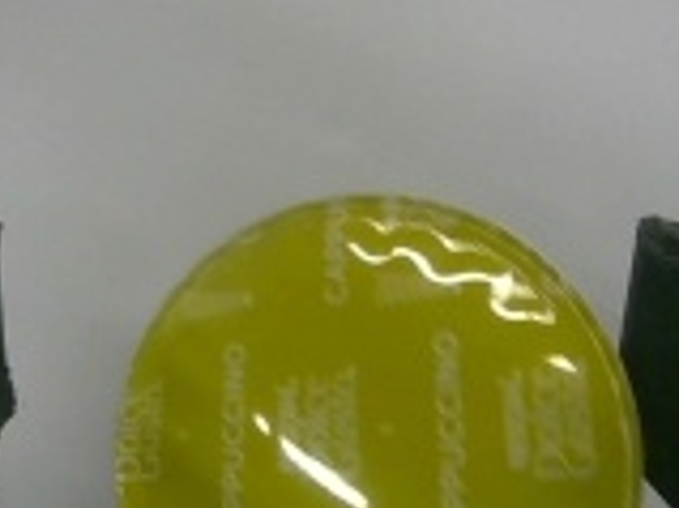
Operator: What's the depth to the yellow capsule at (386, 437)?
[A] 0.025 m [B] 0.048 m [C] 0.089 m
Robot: C
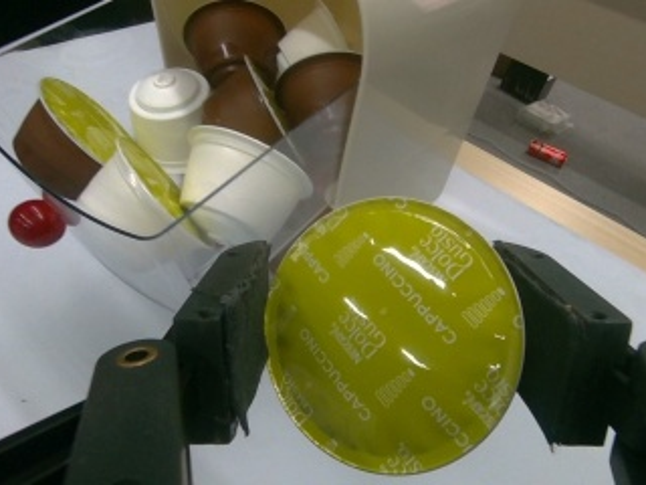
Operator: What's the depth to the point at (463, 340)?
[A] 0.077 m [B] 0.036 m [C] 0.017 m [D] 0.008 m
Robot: A
